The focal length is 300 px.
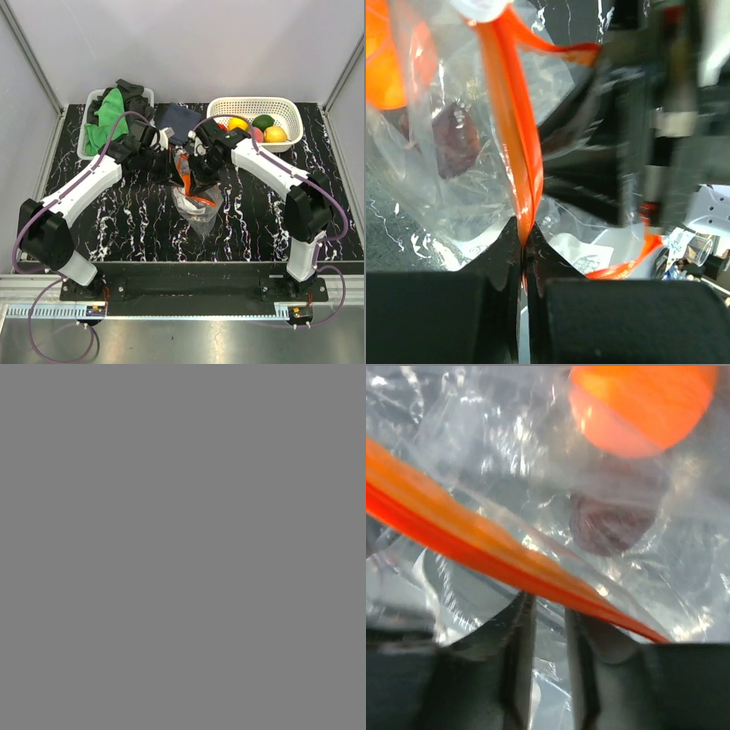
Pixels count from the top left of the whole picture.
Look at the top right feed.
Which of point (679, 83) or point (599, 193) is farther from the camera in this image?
point (599, 193)

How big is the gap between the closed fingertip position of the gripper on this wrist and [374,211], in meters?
0.191

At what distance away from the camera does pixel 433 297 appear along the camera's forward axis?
31 millimetres

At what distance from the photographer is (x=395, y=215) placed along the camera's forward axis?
0.925 ft

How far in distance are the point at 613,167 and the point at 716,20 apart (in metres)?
0.069

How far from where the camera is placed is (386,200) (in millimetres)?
270

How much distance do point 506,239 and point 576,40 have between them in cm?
33.7

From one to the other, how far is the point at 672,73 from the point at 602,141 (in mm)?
41

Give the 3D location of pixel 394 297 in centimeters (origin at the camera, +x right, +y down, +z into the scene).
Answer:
(-1.7, 1.2, 3.1)

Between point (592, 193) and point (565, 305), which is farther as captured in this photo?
point (592, 193)

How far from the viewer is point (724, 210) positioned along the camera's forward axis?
17.08 inches

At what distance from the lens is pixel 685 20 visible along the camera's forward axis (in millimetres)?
110

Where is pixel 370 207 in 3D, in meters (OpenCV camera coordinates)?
(-0.164, 0.024, 0.262)

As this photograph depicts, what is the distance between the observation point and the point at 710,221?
0.444m

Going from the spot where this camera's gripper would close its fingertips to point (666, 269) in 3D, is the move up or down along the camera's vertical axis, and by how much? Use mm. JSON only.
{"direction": "down", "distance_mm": 264}

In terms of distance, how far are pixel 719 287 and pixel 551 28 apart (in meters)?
4.569

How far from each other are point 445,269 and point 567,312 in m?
0.352

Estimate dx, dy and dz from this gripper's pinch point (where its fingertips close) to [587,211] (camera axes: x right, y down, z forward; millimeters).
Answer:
(33, -4, 19)

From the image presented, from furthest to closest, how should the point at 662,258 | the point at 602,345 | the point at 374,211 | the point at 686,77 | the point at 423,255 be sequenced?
1. the point at 662,258
2. the point at 423,255
3. the point at 374,211
4. the point at 686,77
5. the point at 602,345

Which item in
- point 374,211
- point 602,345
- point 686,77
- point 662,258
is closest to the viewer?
point 602,345

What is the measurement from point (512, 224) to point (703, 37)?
0.336ft

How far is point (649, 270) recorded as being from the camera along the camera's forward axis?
0.886m

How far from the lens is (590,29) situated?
0.389m

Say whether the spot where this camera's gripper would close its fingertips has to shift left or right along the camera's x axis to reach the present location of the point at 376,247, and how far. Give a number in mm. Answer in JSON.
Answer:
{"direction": "left", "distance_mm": 157}

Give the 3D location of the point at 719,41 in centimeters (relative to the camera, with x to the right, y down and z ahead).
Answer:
(6.1, -5.0, 11.0)

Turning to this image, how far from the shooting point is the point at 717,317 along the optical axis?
0.032 meters

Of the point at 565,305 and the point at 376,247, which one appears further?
the point at 376,247
